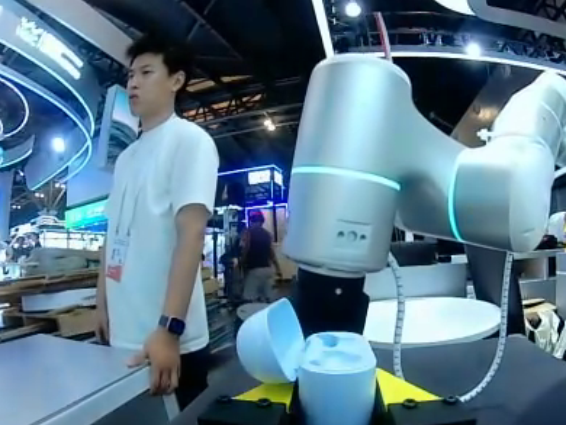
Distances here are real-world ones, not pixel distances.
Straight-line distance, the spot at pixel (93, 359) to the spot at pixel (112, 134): 3.169 m.
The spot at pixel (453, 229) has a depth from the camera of 0.224 m.
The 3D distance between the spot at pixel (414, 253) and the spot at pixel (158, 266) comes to 1.197 m.
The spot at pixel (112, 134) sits 3.077 m from the camera.
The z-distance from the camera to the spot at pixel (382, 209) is 0.233 m.
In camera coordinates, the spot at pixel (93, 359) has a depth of 0.599 m.
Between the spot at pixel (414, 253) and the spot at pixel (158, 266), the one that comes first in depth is the spot at pixel (158, 266).
